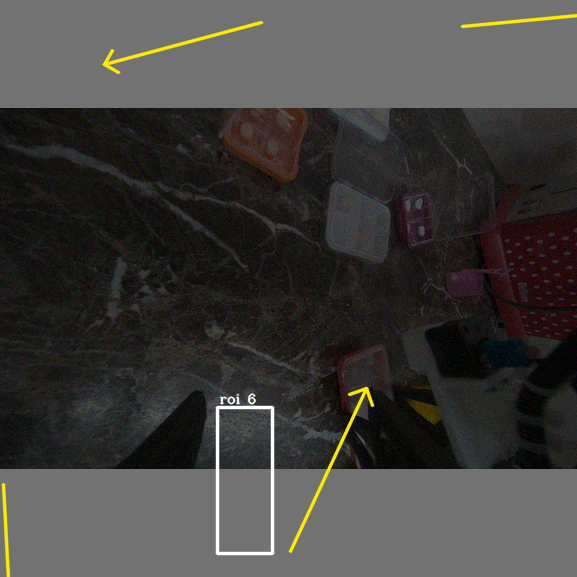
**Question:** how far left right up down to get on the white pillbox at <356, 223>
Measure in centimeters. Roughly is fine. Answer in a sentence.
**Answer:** In the plane normal to the approach direction, the tool must move to align with the white pillbox at <356, 223> by 8 cm to the right and 5 cm up.

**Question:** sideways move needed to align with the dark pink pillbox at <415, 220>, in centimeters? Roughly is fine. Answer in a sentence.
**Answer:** The horizontal offset in the image from the tool tip to the dark pink pillbox at <415, 220> is 18 cm to the right.

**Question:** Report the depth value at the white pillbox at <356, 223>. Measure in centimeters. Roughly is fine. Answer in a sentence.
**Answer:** The z-distance from the camera to the white pillbox at <356, 223> is 22 cm.

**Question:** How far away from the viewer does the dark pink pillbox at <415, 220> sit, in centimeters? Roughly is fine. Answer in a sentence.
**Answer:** Relative to the camera, the dark pink pillbox at <415, 220> sits at a depth of 28 cm.

